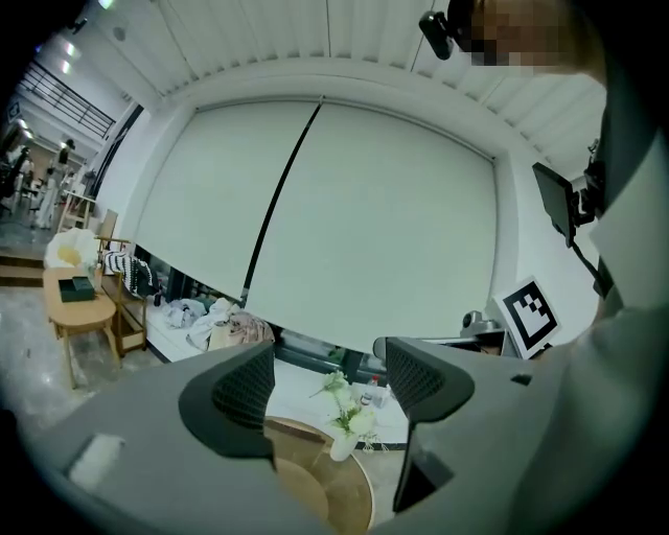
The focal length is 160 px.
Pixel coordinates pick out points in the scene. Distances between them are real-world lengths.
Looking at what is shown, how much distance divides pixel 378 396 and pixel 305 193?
4.616 feet

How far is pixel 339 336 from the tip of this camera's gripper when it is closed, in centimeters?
94.8

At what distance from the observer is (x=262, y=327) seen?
0.928m

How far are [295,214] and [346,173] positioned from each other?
46.7 cm

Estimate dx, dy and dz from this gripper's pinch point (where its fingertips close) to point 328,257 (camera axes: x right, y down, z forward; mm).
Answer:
(-37, -98, 887)

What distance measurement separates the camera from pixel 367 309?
3.174 feet

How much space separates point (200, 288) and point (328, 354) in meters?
1.558

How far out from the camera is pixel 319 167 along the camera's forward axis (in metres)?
1.039

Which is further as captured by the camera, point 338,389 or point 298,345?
point 298,345

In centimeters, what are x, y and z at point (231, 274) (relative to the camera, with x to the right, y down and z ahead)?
(-71.8, 6.9, 100.2)

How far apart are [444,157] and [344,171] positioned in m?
0.902

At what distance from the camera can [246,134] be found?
1.080 m

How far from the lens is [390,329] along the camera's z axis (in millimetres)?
953

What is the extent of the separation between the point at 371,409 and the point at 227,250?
143.0cm

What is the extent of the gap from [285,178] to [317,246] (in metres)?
0.569

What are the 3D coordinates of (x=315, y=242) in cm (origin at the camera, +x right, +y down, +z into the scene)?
(-11.7, -14.0, 100.6)

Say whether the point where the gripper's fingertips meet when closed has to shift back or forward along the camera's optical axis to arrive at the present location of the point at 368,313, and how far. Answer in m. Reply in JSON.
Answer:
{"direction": "forward", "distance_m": 0.856}

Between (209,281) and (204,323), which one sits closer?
(204,323)

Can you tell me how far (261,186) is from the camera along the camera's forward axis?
1.038 metres

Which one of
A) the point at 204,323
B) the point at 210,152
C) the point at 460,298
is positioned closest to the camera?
the point at 204,323

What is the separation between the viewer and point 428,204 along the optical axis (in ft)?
3.274

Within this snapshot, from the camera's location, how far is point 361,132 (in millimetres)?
1050

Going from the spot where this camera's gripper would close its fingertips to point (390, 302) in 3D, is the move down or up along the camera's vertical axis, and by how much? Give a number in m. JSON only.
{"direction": "down", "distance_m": 0.192}

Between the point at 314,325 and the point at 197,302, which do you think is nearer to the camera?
the point at 314,325

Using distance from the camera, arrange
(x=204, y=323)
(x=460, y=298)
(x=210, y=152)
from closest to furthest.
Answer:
1. (x=204, y=323)
2. (x=460, y=298)
3. (x=210, y=152)

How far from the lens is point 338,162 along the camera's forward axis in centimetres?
103.8

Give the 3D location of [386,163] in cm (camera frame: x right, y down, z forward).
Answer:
(39.5, -75.5, 102.6)
